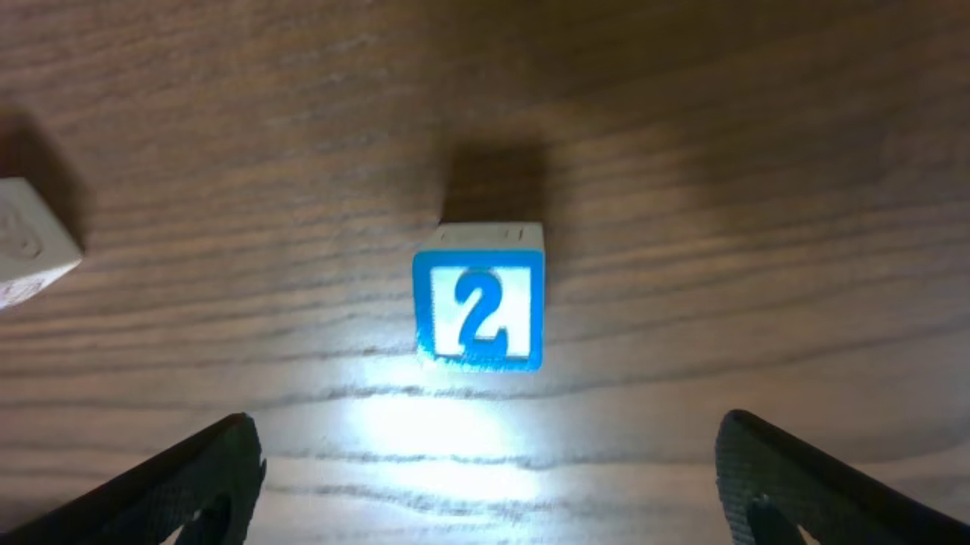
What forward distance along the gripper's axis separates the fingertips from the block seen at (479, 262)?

Approximately 3.0 cm.

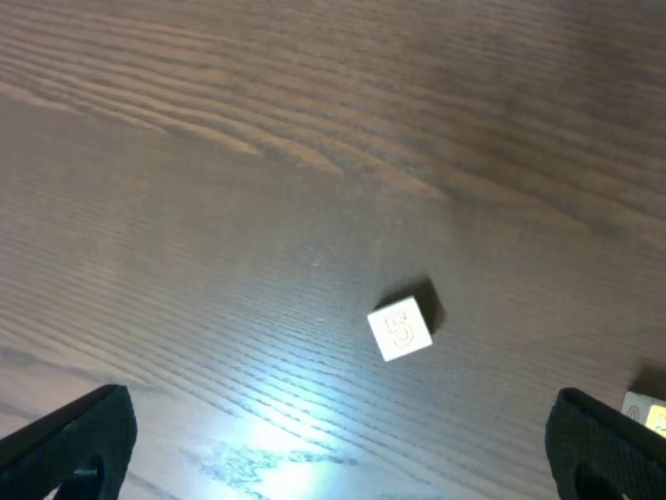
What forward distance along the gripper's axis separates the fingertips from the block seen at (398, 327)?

Approximately 15.2 cm.

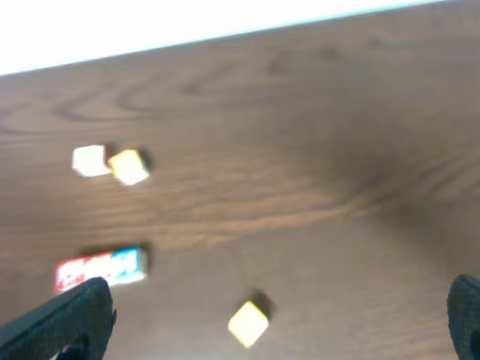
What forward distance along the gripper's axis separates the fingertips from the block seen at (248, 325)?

Approximately 18.9 cm.

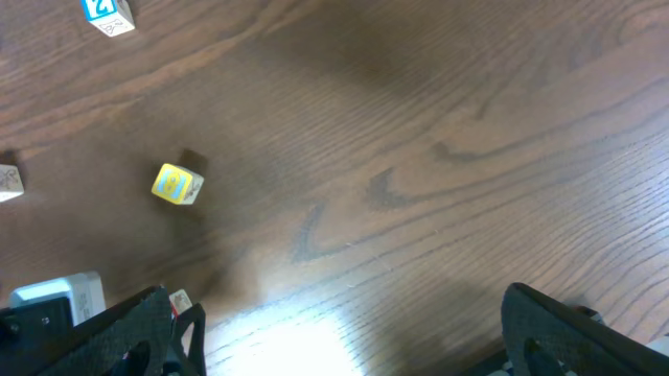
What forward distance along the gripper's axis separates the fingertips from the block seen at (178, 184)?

Approximately 20.8 cm.

